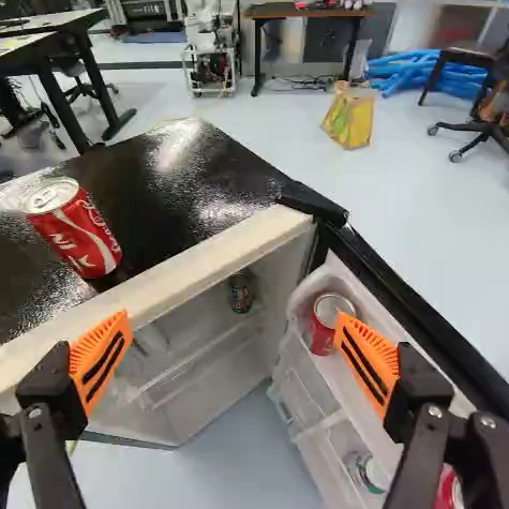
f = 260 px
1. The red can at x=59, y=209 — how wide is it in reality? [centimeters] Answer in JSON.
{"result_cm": 5.8}
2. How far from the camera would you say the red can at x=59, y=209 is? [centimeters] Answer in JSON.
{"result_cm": 23.3}
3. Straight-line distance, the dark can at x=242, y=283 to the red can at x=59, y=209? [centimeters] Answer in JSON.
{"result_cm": 43.9}
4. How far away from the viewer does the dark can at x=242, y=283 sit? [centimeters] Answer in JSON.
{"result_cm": 62.0}
